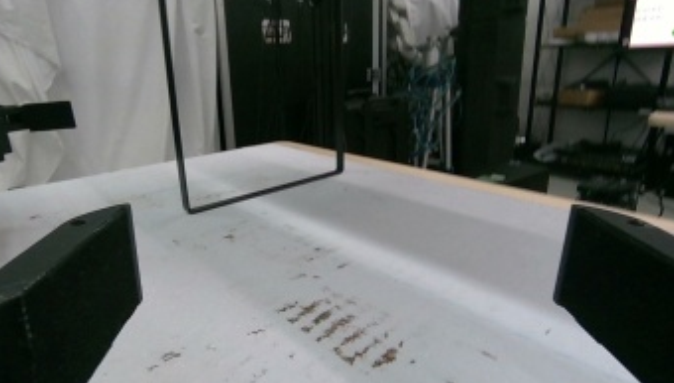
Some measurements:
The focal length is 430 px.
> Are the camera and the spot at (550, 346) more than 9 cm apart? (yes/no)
yes
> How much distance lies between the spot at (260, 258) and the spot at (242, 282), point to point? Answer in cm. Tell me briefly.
roughly 3 cm
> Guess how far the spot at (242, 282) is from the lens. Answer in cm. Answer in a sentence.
The spot at (242, 282) sits about 27 cm away.
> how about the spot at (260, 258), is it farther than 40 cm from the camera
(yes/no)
no
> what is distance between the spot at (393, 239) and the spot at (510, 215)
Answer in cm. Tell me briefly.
Straight line: 11 cm.
